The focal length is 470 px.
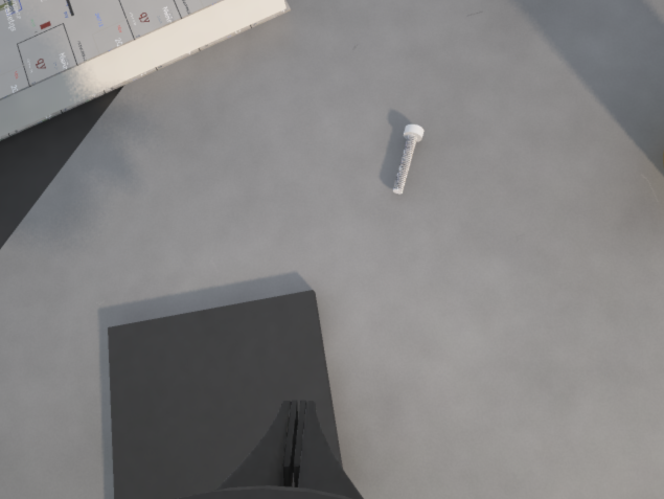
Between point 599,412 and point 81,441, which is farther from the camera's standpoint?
point 81,441

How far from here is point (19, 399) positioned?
22.9cm

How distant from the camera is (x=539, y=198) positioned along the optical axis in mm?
228

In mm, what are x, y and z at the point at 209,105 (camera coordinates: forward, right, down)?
(261, -67, -79)

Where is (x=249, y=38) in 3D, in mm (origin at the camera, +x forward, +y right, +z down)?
(269, -47, -119)

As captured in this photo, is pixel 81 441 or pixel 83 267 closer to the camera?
pixel 81 441

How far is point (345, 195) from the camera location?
0.239 metres

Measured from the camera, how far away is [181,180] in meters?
0.250

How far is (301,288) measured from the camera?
8.99 inches

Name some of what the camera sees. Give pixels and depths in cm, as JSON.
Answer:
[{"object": "bolt", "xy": [412, 138], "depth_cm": 23.5}, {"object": "tile", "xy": [208, 392], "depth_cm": 21.3}, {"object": "book", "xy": [86, 37], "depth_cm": 24.9}]

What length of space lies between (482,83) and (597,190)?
7.9 cm

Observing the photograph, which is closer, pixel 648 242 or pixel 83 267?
pixel 648 242

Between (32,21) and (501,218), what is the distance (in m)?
0.265

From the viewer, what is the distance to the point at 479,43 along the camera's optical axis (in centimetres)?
25.3

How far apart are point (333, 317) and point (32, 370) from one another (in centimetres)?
15.0

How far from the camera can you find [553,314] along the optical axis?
0.213m

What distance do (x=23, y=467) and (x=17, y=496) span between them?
1.3cm

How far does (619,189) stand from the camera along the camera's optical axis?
22.4cm
